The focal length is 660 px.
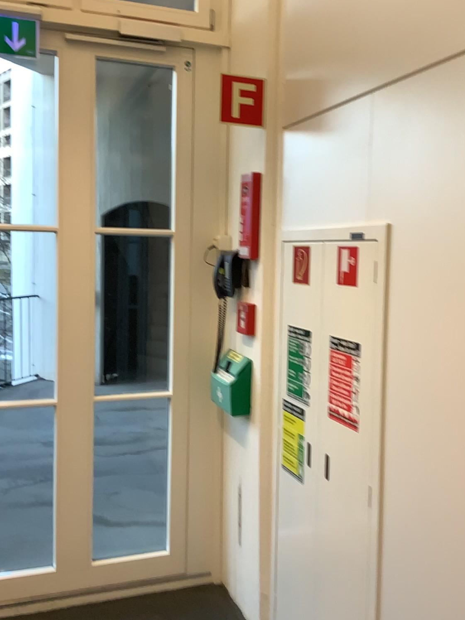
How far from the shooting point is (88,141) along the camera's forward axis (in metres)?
2.99

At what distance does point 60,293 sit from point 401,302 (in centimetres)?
168

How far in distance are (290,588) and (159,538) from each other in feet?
4.57

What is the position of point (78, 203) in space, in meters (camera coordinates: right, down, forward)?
(-0.69, -0.48, 2.99)

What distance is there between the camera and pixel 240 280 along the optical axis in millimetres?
3004

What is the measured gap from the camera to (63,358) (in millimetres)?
3015

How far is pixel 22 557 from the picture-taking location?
11.5 ft

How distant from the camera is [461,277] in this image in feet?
5.33

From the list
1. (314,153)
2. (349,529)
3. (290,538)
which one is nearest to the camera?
(349,529)

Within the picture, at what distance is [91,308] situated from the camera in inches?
121

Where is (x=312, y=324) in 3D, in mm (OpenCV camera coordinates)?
(288, 52, 2394)

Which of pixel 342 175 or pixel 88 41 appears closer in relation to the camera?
pixel 342 175

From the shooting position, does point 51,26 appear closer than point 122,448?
Yes

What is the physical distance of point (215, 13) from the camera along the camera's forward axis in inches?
123

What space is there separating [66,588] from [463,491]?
7.09ft

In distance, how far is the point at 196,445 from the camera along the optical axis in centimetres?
325

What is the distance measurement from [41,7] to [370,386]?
2.14m

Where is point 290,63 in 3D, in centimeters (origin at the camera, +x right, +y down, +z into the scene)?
(23, -98, 259)

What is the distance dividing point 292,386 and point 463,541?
103cm

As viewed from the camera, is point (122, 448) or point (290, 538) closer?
point (290, 538)

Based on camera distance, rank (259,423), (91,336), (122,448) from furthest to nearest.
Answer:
(122,448) → (91,336) → (259,423)

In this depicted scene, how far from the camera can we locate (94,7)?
2.92 m

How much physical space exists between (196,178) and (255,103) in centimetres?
59
